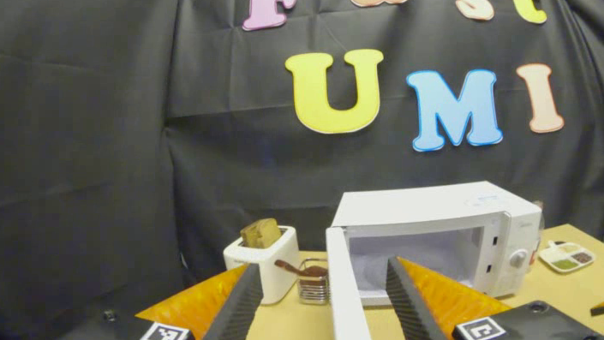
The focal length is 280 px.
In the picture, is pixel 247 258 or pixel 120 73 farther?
pixel 120 73

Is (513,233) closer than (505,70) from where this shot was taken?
Yes

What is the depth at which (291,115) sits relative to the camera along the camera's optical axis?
913 mm

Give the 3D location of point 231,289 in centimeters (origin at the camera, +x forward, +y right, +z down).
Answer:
(12.2, -3.5, 6.8)

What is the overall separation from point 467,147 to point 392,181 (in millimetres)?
307

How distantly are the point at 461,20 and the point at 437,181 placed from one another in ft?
2.466

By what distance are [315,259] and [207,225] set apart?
16.72 inches

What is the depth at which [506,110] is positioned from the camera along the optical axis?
2.596 ft

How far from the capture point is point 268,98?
3.029ft

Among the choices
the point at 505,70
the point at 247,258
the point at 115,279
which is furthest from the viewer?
the point at 505,70

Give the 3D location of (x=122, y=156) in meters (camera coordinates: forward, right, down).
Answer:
(0.756, -0.585, -0.033)

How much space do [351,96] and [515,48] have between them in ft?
2.505

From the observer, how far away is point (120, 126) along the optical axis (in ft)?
2.446

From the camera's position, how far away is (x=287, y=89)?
919 millimetres

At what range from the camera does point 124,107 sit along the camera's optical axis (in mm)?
758

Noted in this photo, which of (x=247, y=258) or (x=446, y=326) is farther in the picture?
(x=247, y=258)

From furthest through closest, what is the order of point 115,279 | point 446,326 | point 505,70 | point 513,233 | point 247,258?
point 505,70, point 115,279, point 247,258, point 513,233, point 446,326

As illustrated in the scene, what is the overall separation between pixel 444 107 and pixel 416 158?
0.752ft

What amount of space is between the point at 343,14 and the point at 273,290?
1.097 metres

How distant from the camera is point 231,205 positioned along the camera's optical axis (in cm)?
95.6

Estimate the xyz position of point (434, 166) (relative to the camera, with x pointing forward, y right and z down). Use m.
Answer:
(0.864, 0.455, -0.005)

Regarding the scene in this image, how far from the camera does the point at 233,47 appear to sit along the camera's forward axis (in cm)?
95.0

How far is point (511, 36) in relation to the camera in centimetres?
76.1
